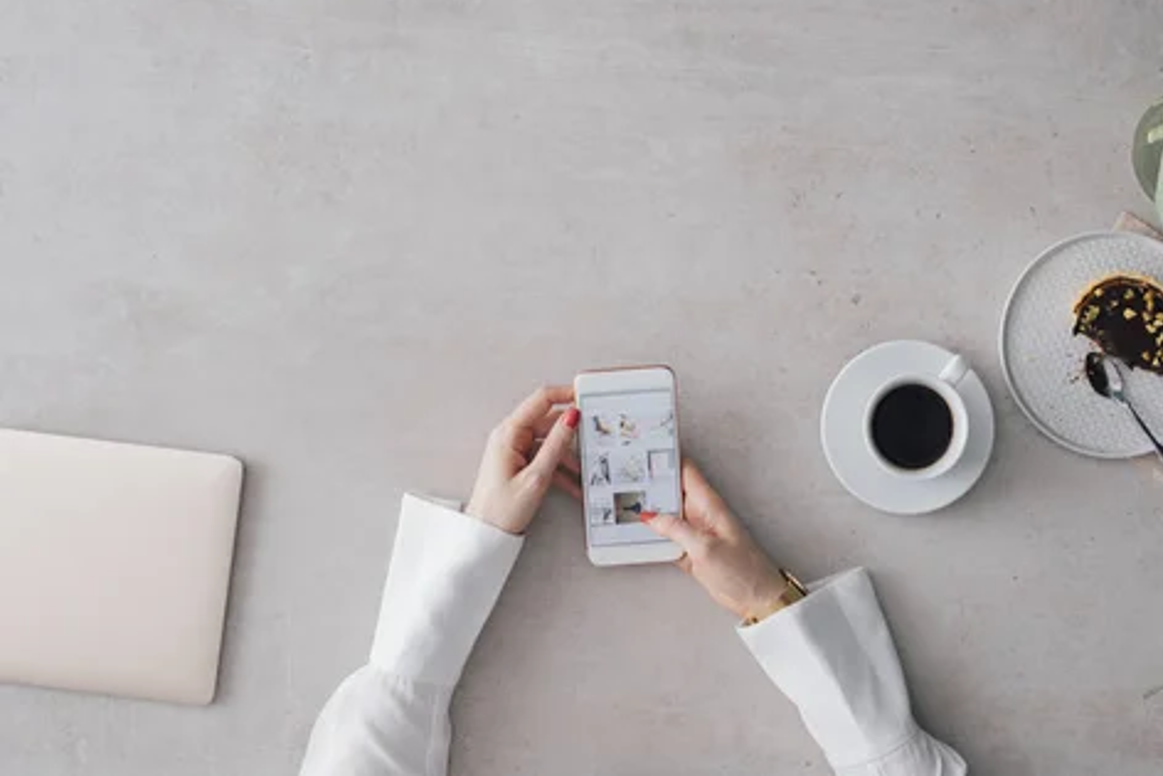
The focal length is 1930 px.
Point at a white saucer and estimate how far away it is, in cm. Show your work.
Location: (856, 429)
Edge pixels: (843, 368), (959, 496)
Apparent span = sqrt((959 - 843)^2 + (496 - 368)^2) = 173 px
Real span ≈ 13.6 cm
Depth = focal length * real span / apparent span = 1930 * 13.6 / 173 = 151.7 cm
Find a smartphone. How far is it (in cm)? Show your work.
Location: (629, 461)
Edge pixels: (627, 370), (629, 562)
Apparent span = sqrt((629 - 627)^2 + (562 - 370)^2) = 192 px
Real span ≈ 15.0 cm
Depth = focal length * real span / apparent span = 1930 * 15.0 / 192 = 150.8 cm
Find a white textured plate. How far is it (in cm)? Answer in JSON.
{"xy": [1063, 351], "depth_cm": 152.5}
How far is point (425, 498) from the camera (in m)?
1.540
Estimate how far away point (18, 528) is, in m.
1.551
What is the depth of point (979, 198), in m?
1.541
